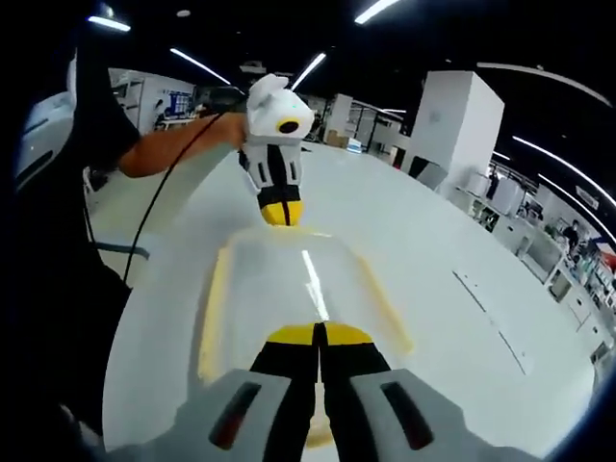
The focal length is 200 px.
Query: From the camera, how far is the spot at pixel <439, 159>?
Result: From the viewpoint of this photo, the spot at pixel <439, 159> is 242.4 cm away.
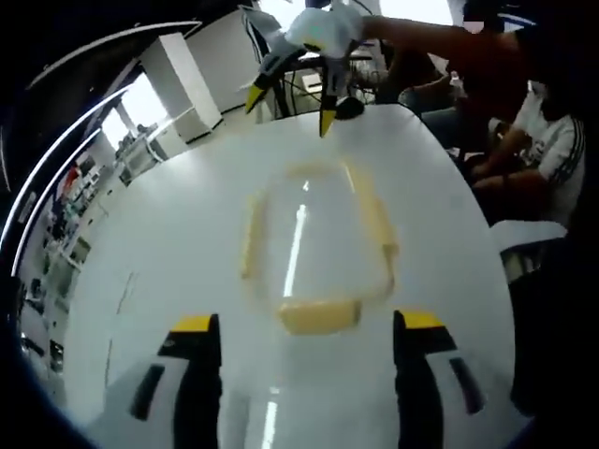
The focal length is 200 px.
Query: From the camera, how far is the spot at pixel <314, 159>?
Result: From the viewpoint of this photo, the spot at pixel <314, 159> is 31.6 cm away.
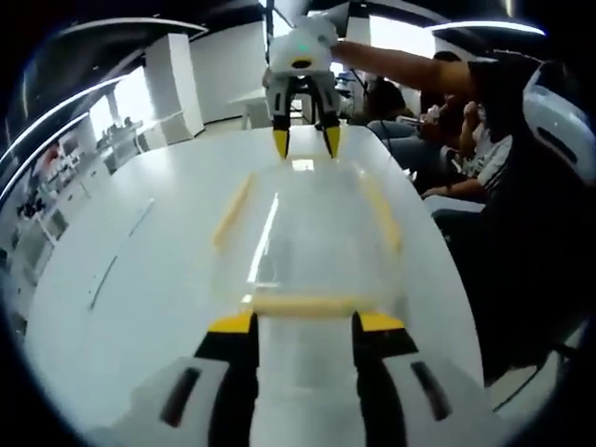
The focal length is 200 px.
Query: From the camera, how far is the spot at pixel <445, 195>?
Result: From the viewpoint of this photo, the spot at pixel <445, 195> is 69.3 cm away.
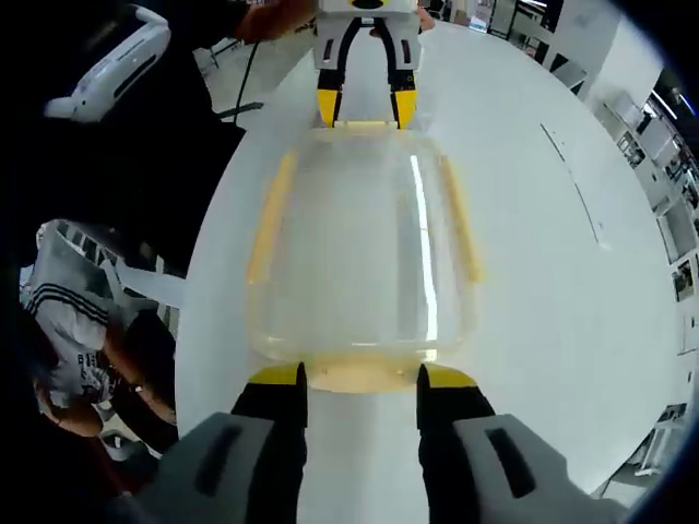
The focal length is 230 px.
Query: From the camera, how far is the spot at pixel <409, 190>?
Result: From the viewpoint of this photo, the spot at pixel <409, 190> is 24.1 cm away.
